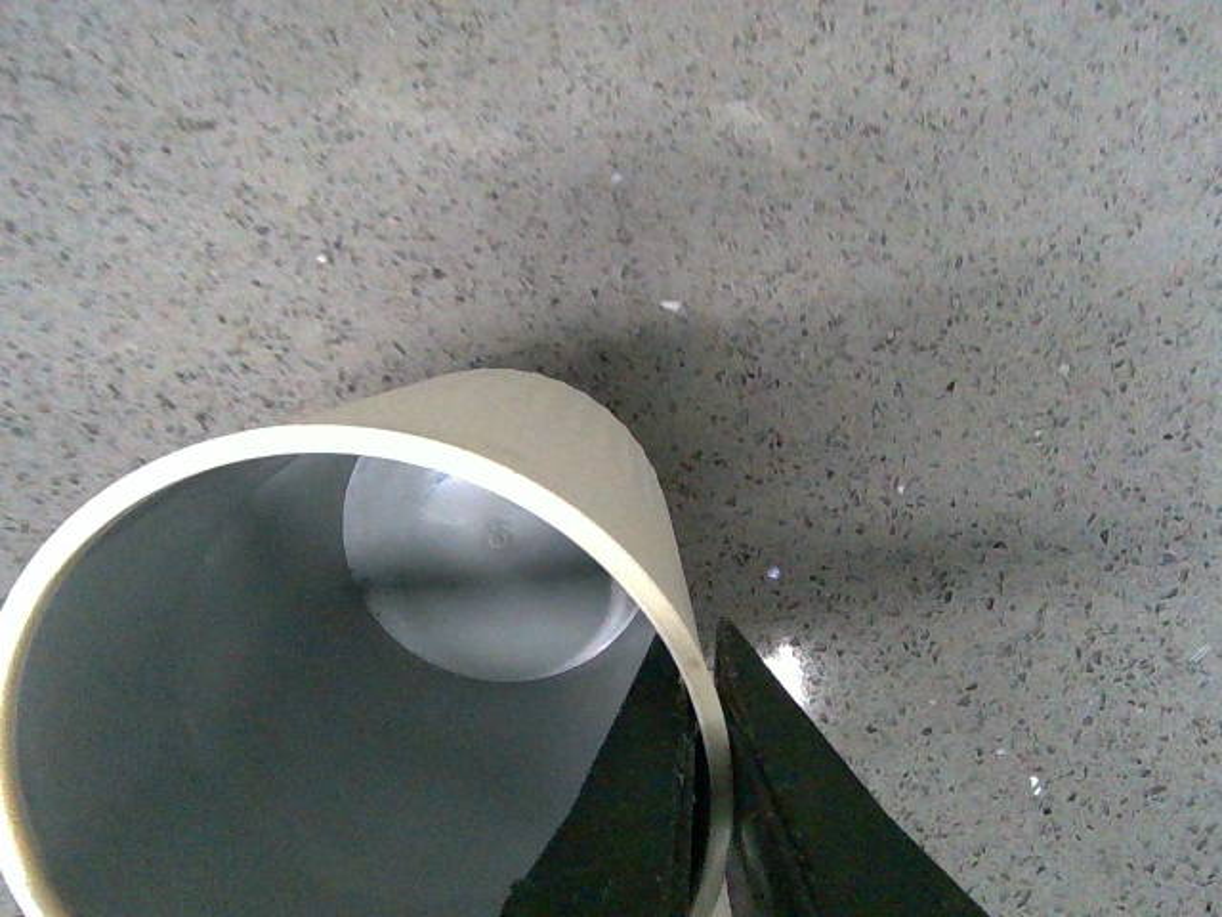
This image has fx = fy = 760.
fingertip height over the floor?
Approx. 9.0 centimetres
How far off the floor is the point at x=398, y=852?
Approx. 7.4 centimetres
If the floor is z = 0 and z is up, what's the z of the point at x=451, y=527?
Approx. 2.4 centimetres
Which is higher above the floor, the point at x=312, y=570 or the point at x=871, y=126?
The point at x=312, y=570
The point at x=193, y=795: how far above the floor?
Approx. 9.0 centimetres
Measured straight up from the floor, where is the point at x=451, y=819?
Approx. 6.3 centimetres
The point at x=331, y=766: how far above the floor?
Approx. 6.6 centimetres
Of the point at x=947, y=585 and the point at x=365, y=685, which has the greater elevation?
The point at x=365, y=685
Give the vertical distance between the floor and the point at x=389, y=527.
Approx. 2.6 centimetres
